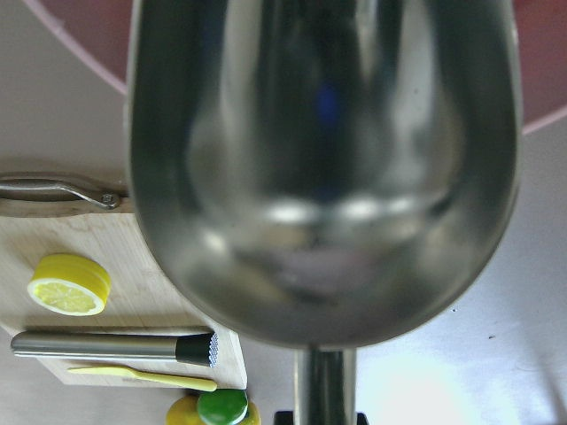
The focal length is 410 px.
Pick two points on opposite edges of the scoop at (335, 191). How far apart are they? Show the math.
Real size ≈ 14.0 cm
Edges: (132, 191), (516, 191)
Apparent size = 516 - 132 = 384 px
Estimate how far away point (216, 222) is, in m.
0.13
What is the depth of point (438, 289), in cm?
13.2
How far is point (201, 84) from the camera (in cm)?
12.2
